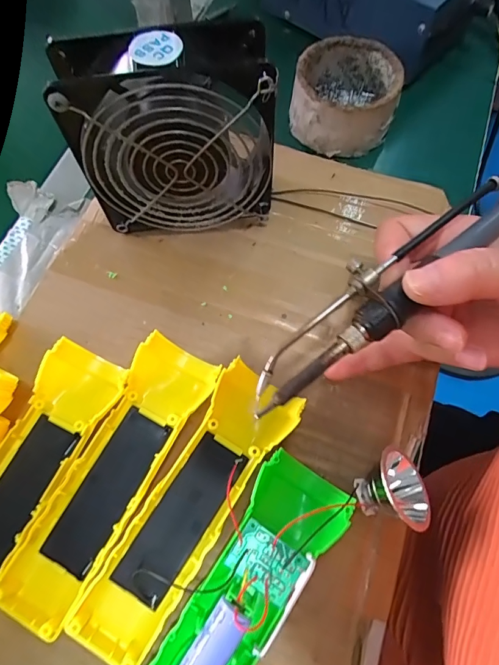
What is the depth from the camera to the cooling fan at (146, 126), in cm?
26.8
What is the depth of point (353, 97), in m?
0.323
